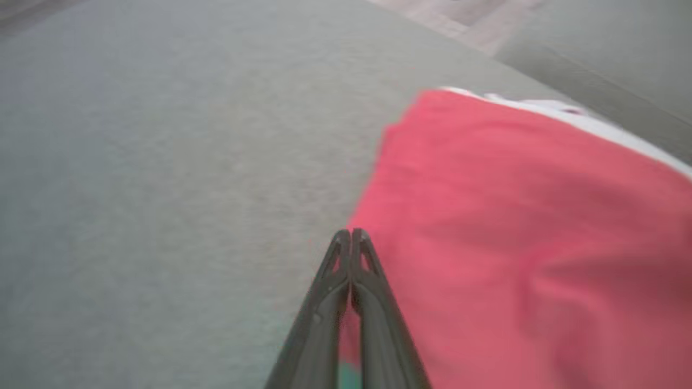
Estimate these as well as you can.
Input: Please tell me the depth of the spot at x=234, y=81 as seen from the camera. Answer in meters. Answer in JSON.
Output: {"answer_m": 0.206}
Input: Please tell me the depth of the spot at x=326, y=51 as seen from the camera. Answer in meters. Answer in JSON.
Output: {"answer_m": 0.226}
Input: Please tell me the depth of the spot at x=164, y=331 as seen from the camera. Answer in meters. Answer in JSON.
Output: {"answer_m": 0.126}
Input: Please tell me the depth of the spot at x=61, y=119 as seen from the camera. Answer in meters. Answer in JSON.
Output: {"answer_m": 0.199}
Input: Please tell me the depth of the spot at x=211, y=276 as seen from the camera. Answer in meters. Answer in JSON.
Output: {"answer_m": 0.136}
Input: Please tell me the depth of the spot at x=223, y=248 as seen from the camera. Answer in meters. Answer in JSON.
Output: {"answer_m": 0.142}
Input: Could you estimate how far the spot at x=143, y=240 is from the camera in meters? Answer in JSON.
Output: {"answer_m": 0.147}
